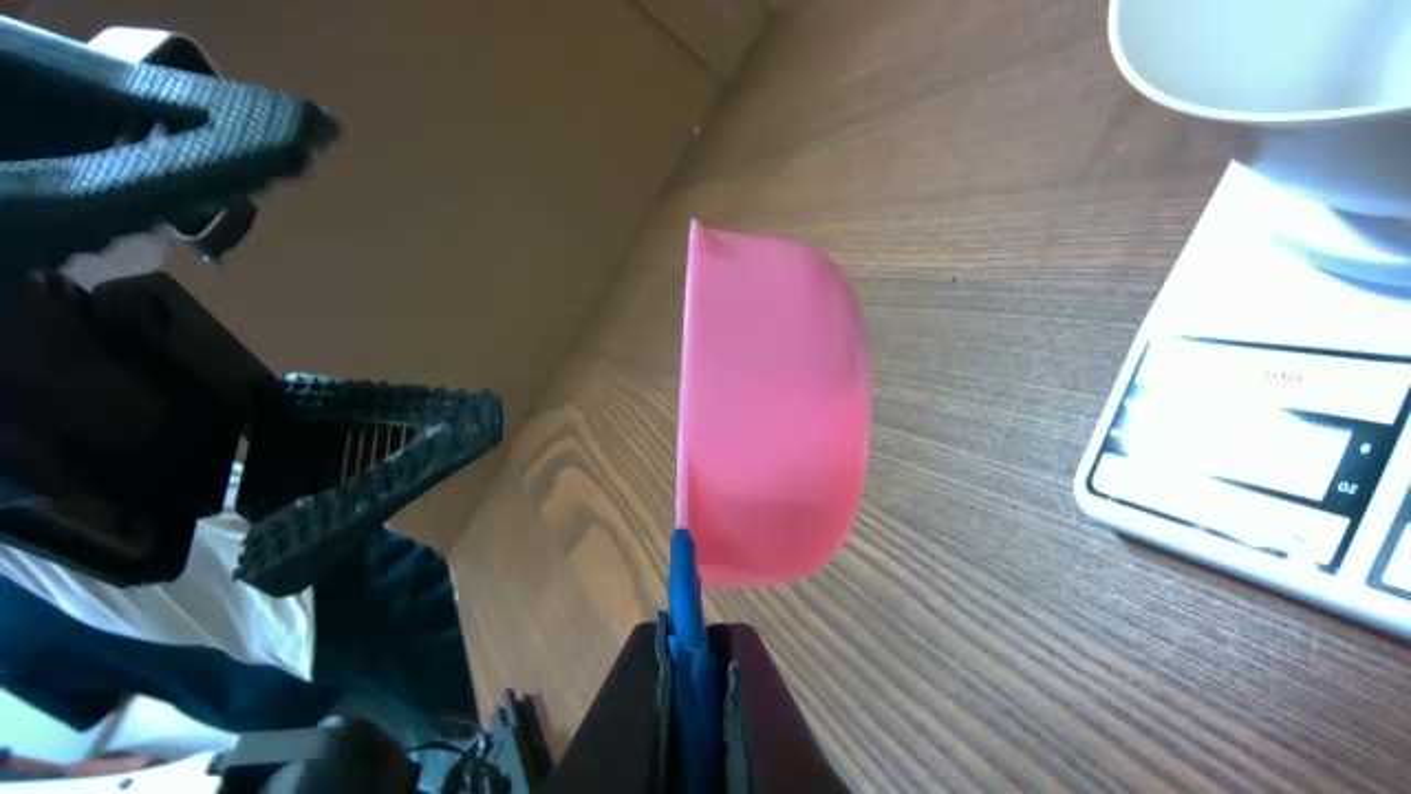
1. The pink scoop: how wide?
Around 1.2 inches.
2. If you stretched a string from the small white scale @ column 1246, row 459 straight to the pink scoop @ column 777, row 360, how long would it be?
Around 6.2 inches.
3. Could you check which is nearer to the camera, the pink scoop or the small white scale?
The pink scoop.
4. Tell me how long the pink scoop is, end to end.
Around 2.3 inches.
